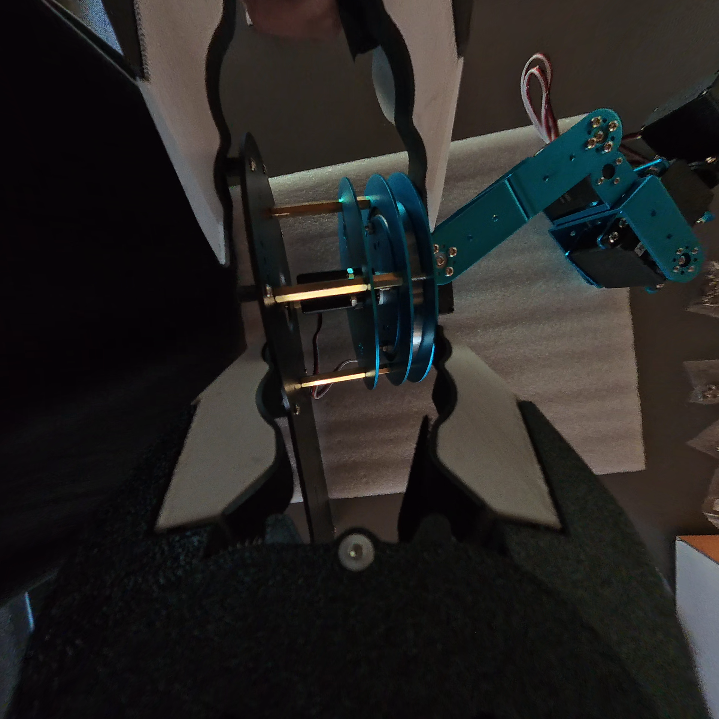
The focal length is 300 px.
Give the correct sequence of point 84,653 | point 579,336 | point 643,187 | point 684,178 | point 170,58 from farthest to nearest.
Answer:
point 579,336 > point 684,178 > point 643,187 > point 170,58 > point 84,653

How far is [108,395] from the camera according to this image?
7.26 inches

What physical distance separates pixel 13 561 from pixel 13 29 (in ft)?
0.889

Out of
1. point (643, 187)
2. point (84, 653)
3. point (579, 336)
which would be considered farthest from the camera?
point (579, 336)

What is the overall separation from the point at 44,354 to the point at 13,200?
0.236 ft

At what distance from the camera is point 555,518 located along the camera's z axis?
0.060 meters

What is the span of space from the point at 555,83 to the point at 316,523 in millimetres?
352

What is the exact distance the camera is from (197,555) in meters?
0.055

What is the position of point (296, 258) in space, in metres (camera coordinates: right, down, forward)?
(-0.054, -0.086, 0.256)

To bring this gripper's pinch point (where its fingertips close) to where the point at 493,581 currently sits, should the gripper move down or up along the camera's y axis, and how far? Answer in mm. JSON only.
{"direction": "down", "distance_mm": 50}

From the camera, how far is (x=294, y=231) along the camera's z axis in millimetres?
255

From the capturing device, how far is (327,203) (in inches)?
6.60

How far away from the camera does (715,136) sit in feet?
0.614

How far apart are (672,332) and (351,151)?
0.294m

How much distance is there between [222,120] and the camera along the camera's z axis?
0.366 feet

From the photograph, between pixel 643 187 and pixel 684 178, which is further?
pixel 684 178

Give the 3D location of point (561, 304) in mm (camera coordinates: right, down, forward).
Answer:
(161, -44, 240)

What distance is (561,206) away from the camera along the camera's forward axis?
0.200m

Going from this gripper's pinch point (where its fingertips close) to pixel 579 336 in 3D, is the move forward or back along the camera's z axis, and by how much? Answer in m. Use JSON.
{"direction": "forward", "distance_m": 0.089}

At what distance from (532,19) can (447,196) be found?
0.475ft

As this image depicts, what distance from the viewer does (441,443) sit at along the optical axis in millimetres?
76

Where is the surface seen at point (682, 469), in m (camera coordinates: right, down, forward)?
(0.260, 0.089, 0.243)

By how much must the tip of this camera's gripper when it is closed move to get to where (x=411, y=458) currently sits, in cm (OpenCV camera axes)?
(4.6, 10.1, 10.7)

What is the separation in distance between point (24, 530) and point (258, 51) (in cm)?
37.4

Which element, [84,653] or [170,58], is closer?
[84,653]

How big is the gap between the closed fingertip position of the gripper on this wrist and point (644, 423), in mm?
258

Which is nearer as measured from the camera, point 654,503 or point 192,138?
point 192,138
